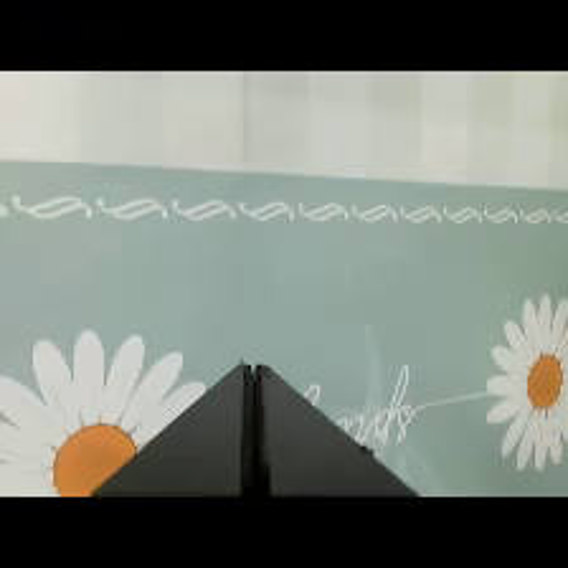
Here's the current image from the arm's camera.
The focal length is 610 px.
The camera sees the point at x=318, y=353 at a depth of 12.9 in.
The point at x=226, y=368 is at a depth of 11.8 in.
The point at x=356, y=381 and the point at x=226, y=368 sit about 3.2 in from each other.
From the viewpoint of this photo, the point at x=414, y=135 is 13.9 in away.
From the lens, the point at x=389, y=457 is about 14.0 in away.
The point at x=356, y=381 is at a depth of 13.4 in.
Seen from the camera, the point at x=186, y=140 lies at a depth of 11.2 in.
